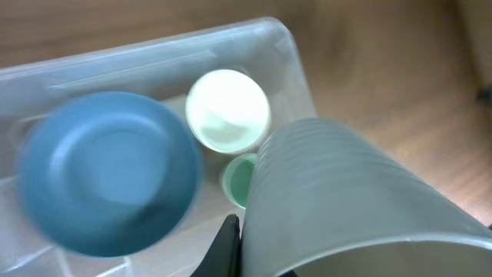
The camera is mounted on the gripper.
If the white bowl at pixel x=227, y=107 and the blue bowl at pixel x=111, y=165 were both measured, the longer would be the blue bowl.
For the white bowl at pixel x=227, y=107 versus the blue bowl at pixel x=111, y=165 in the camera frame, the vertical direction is up.
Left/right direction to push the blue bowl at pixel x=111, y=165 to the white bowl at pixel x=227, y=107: right.
